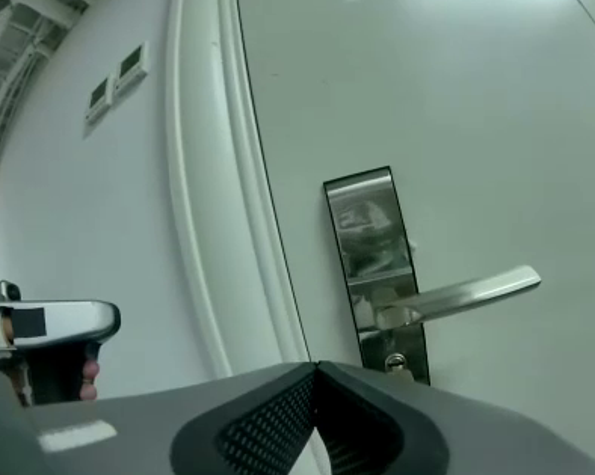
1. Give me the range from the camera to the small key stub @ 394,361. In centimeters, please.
20.4 cm.
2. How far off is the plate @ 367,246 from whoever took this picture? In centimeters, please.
20.8 cm.
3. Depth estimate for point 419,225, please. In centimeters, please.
20.0 cm.
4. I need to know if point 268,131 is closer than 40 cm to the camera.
Yes.
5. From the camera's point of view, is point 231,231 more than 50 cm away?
No.
